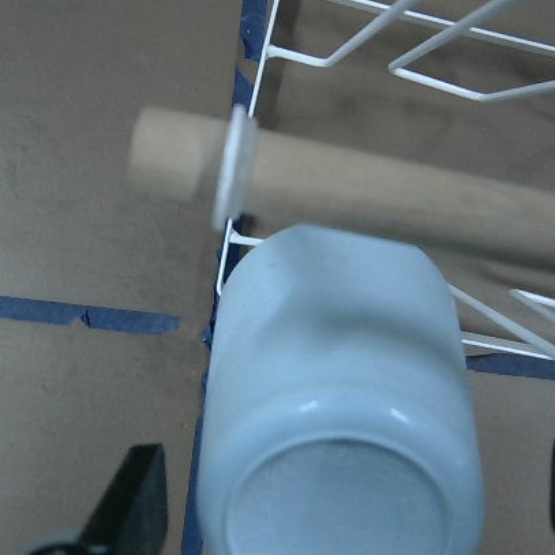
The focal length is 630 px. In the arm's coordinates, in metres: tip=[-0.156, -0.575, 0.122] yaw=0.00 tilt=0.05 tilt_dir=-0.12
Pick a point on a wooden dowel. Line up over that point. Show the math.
Wooden dowel: at (415, 192)
Spot straight below the gripper: (356, 460)
Gap right in the picture ≈ 0.003 m
Gap up in the picture ≈ 0.070 m
Picture right, in the arm's axes = (cos(yaw), sin(yaw)) = (cos(0.00), sin(0.00)) = (1.000, 0.000)
Picture up, in the arm's axes = (-sin(yaw), cos(yaw)) = (0.000, 1.000)
Move = gap right × picture right + gap up × picture up = 0.003 × (1.000, 0.000) + 0.070 × (0.000, 1.000) = (0.003, 0.070) m
Goal = tip + move = (-0.156, -0.575) + (0.003, 0.070) = (-0.153, -0.505) m
Distance to move = √(0.003² + 0.070²) = 0.070 m
Already lined up (within 0.02 m)? 0.070 ≥ 0.02, so no
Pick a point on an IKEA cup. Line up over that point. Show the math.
IKEA cup: at (340, 447)
Spot straight below the gripper: (356, 460)
Gap right in the picture ≈ -0.008 m
Gap up in the picture ≈ 0.022 m
Picture right, in the arm's axes = (cos(yaw), sin(yaw)) = (cos(0.00), sin(0.00)) = (1.000, 0.000)
Picture up, in the arm's axes = (-sin(yaw), cos(yaw)) = (0.000, 1.000)
Move = gap right × picture right + gap up × picture up = -0.008 × (1.000, 0.000) + 0.022 × (0.000, 1.000) = (-0.008, 0.022) m
Goal = tip + move = (-0.156, -0.575) + (-0.008, 0.022) = (-0.164, -0.553) m
Distance to move = √((-0.008)² + 0.022²) = 0.023 m
Already lined up (within 0.02 m)? 0.023 ≥ 0.02, so no
